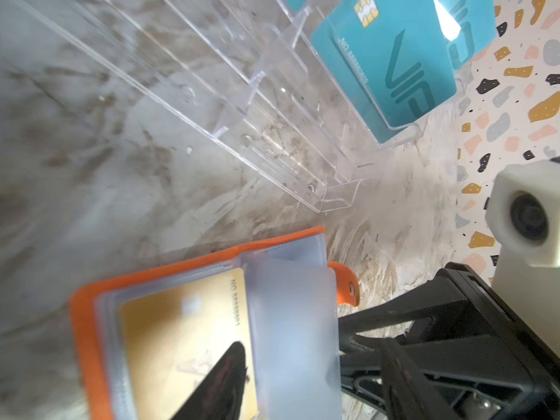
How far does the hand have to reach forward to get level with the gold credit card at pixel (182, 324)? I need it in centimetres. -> The gold credit card at pixel (182, 324) is 1.9 centimetres ahead.
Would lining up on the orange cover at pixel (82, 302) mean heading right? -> no
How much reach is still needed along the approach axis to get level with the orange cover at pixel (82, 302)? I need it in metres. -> 0.011 metres in the pointing direction.
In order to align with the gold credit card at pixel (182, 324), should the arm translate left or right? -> Left!
